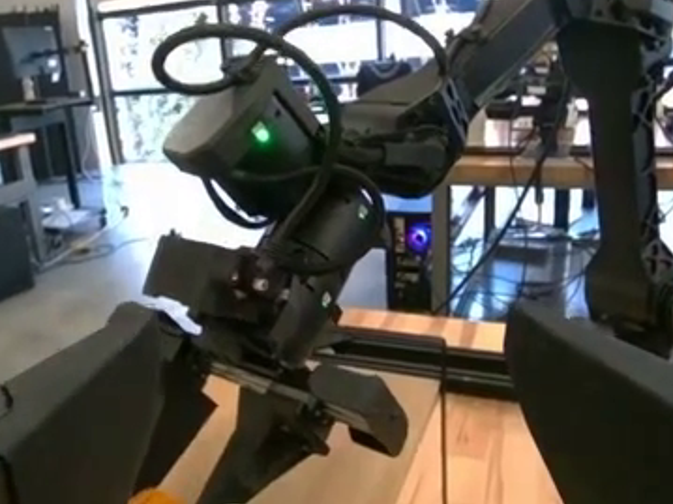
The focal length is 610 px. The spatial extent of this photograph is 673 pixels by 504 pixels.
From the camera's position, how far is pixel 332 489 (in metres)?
0.35

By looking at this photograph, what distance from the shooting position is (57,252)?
12.142ft

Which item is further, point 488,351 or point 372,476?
point 488,351

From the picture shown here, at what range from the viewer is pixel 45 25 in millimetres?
3899

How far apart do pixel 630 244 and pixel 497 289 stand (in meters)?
2.16

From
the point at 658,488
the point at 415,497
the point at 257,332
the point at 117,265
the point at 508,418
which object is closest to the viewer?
the point at 658,488

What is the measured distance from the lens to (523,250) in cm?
309.6

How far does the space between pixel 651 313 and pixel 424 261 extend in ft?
7.04

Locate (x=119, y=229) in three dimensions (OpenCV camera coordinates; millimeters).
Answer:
(-1535, -158, 4141)

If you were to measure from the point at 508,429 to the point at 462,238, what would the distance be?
2330 millimetres

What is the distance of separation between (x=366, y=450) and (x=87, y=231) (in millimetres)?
3994

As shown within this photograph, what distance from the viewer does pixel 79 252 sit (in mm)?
3831

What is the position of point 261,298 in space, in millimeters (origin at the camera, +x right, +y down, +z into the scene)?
(-37, 23, 294)

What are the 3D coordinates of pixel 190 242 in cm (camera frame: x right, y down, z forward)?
(-7.3, -0.5, 29.6)

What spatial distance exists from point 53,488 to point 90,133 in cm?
485.4

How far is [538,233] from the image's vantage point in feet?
10.69

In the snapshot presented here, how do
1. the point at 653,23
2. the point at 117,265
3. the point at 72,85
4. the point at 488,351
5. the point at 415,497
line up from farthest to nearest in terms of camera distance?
the point at 72,85 → the point at 117,265 → the point at 488,351 → the point at 415,497 → the point at 653,23

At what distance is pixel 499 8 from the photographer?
1.438 feet

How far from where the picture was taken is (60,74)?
3.96 m

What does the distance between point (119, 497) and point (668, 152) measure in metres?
2.08

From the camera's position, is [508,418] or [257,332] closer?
[257,332]

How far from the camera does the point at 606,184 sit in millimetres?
577

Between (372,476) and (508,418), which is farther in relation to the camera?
(508,418)
